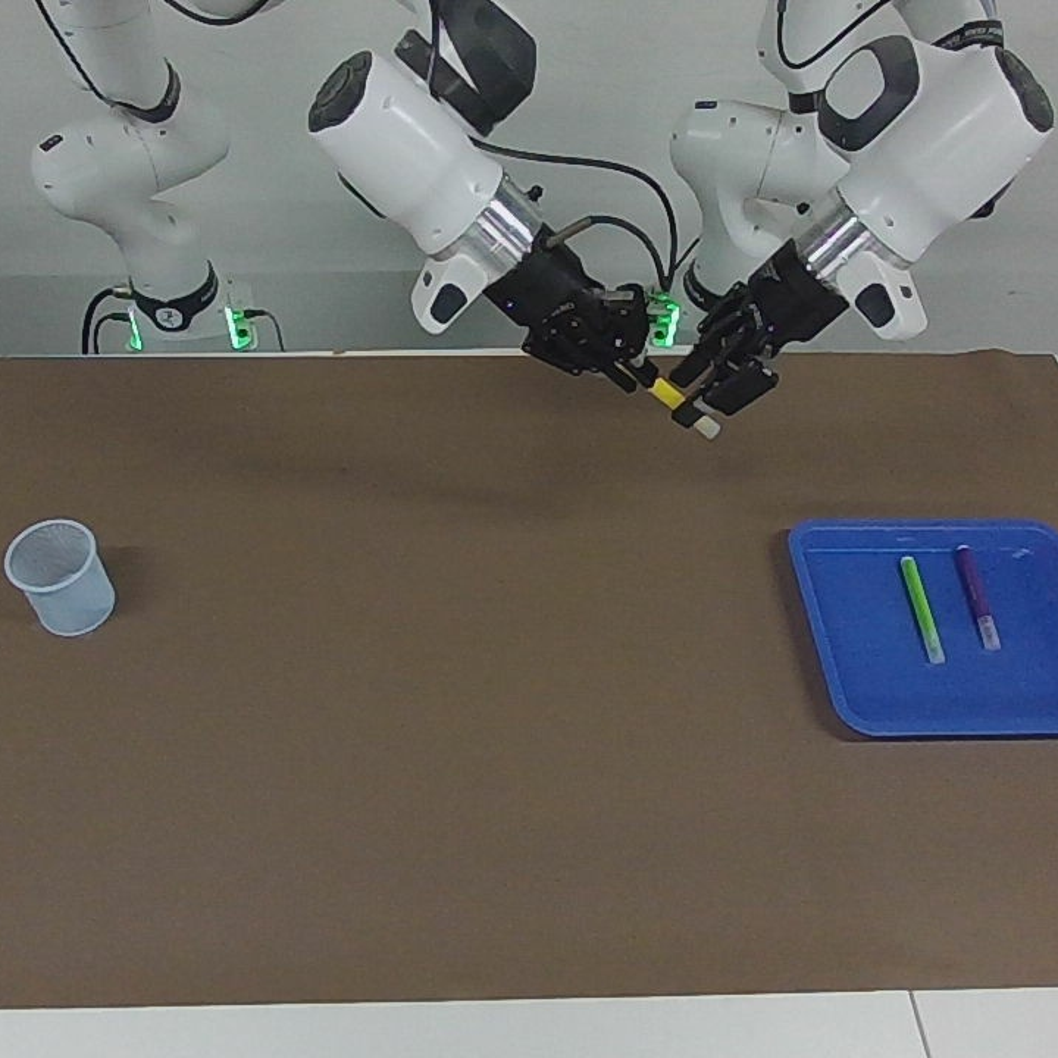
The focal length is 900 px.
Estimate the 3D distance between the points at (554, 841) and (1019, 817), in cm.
45.8
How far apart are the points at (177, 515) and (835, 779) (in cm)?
78.3
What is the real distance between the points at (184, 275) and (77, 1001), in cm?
90.0
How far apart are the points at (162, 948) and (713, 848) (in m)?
0.52
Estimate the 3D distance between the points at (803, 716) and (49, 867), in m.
0.76
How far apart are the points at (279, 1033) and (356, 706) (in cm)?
30.5
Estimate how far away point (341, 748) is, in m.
0.92
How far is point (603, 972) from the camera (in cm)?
79.7
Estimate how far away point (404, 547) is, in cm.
105.8
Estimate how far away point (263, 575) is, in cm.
103.7
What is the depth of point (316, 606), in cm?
101.3
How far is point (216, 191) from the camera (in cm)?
174.7
